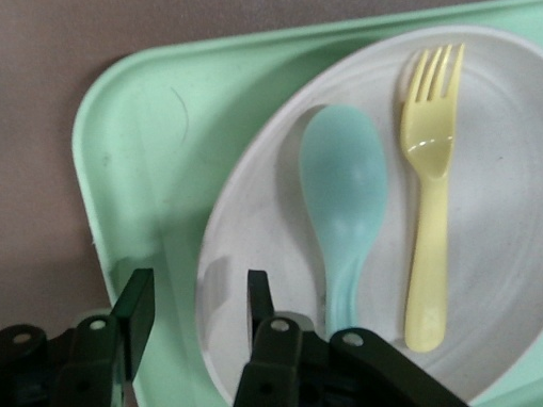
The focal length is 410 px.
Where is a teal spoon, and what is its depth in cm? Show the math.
Position in the image: (344, 175)
Edges: (313, 223), (383, 213)
Size in the image = √((383 − 313)² + (223 − 213)²) = 71 px
Physical size ≈ 2.8 cm
Depth = focal length × physical size ÷ size in the image = 410 × 2.8 ÷ 71 = 16.2 cm
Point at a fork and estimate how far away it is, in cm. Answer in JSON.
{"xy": [429, 111], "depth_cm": 16.8}
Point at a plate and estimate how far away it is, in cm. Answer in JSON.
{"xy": [505, 230], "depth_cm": 20.2}
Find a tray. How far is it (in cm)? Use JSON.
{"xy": [169, 119], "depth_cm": 14.8}
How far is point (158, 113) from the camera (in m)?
0.146
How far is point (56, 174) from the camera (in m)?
0.149
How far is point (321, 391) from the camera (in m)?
0.106
